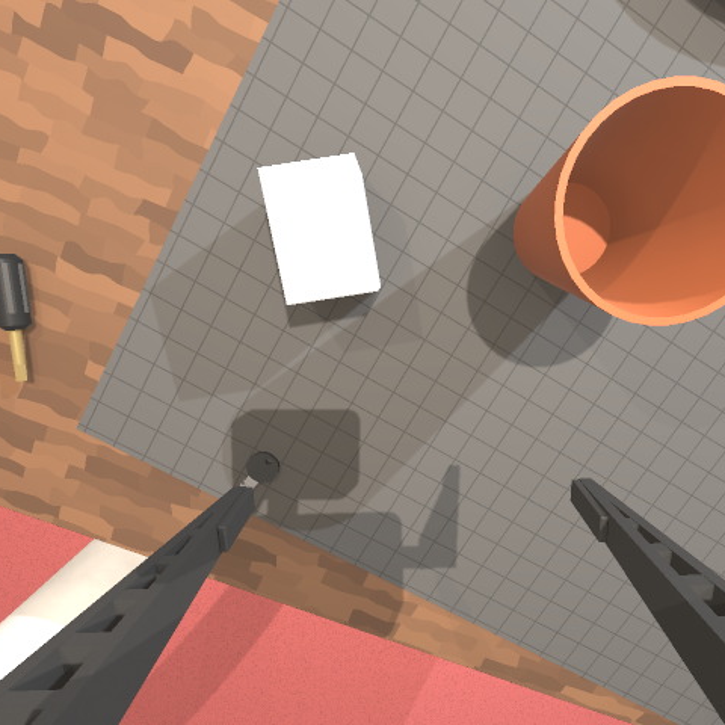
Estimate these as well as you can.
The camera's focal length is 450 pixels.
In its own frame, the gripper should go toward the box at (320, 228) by 0.04 m to the left and 0.09 m up.
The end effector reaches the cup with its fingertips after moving 0.12 m to the right, 0.10 m up and 0.10 m forward.
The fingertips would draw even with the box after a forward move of 0.09 m.
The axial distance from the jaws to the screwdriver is 0.12 m.
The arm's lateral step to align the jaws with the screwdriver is 0.22 m to the left.
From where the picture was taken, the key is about 0.29 m away.
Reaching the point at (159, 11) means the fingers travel 0.13 m to the left, 0.20 m up and 0.14 m forward.
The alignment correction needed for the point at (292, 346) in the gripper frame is 0.07 m to the left and 0.02 m up.
